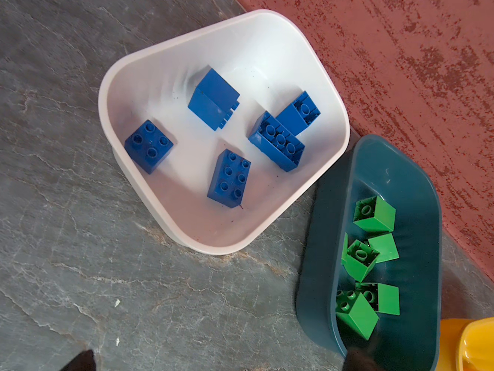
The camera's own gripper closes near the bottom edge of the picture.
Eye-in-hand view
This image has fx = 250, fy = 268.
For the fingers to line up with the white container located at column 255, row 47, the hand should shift 4.6cm to the right.
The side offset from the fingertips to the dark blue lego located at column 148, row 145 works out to 6.1cm to the left.
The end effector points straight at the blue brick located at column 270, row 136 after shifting 6.2cm to the right and 3.8cm up.
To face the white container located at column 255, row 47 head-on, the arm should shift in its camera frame up.
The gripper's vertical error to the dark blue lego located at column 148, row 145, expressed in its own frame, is 4.1cm up.
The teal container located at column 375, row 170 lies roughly 34.8cm from the fingertips.
